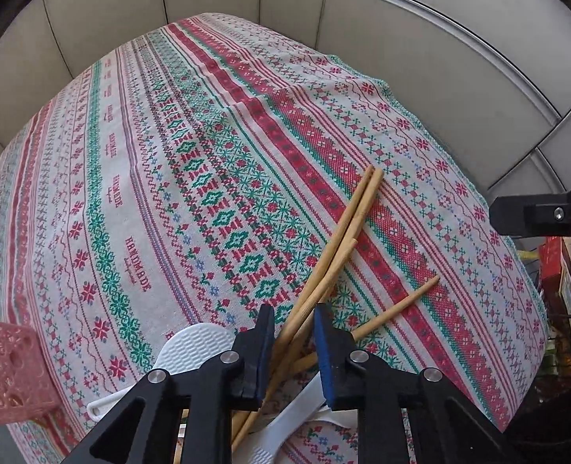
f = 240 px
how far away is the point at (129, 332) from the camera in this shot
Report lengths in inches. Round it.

5 inches

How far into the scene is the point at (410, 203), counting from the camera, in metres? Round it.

0.17 metres

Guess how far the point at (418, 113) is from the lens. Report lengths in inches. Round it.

22 inches

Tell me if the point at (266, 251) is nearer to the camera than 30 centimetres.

yes

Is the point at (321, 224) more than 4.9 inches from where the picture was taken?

yes

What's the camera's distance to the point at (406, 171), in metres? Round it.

0.18 metres

